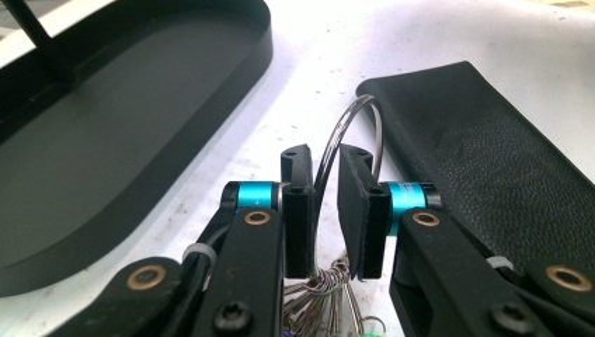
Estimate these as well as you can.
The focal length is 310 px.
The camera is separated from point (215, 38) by 28.8 cm.
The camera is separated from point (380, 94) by 21.3 cm.
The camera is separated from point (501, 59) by 26.4 cm.
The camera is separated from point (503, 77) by 25.0 cm.
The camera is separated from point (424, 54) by 27.0 cm.
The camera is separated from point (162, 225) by 17.7 cm.
